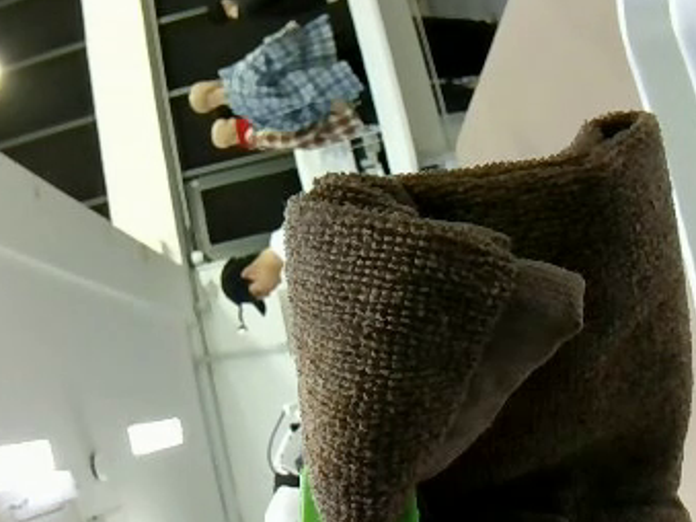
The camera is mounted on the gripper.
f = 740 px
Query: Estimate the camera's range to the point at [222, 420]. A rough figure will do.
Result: roughly 548 centimetres
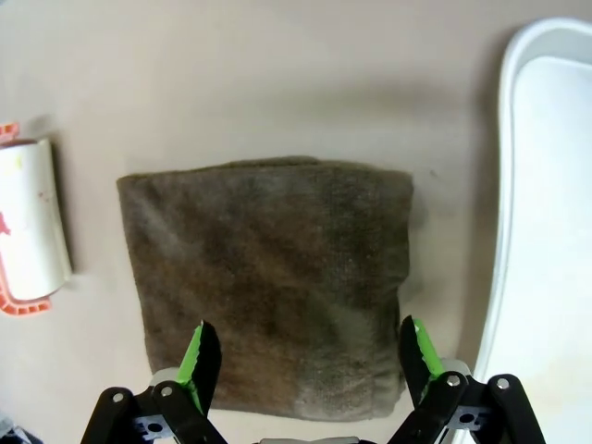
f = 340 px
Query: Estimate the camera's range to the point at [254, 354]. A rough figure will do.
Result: roughly 20 centimetres
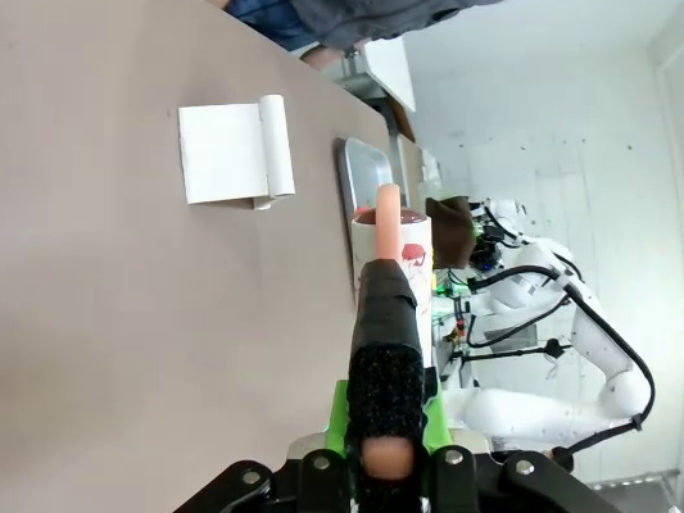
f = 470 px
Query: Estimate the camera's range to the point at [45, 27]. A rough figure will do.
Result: roughly 29 centimetres
